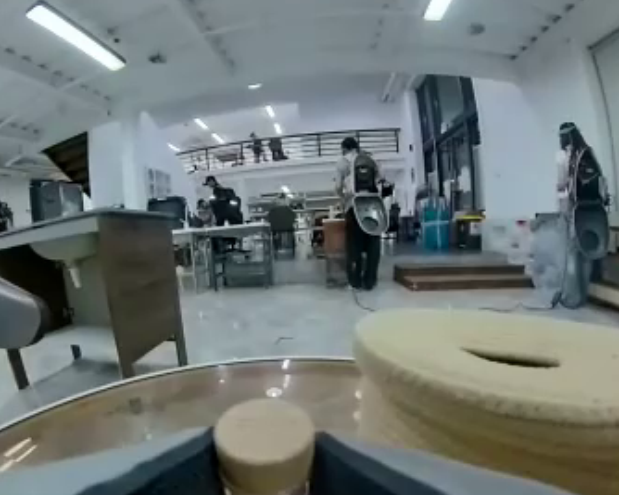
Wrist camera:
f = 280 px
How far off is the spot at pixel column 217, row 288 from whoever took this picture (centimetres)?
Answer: Approx. 359.3 centimetres
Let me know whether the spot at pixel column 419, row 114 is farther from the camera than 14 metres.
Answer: No
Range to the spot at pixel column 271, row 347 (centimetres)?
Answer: Approx. 161.3 centimetres
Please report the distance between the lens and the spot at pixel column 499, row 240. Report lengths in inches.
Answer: Approx. 156.2 inches
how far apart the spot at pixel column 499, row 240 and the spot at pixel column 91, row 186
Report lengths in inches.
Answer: Approx. 254.4 inches
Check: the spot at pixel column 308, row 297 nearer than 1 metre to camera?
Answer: No
